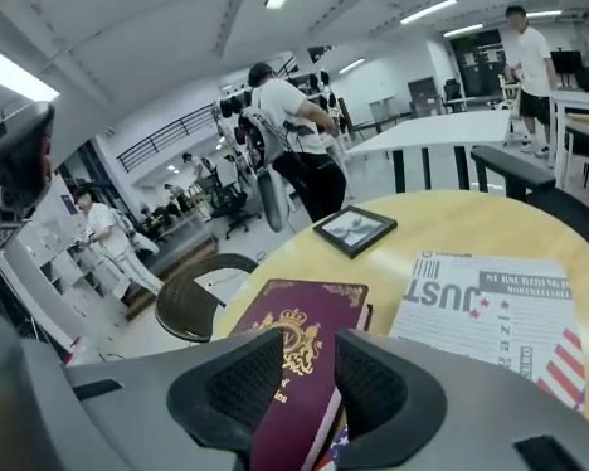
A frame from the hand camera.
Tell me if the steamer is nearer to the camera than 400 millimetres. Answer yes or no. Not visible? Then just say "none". none
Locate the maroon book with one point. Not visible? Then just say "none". 292,345
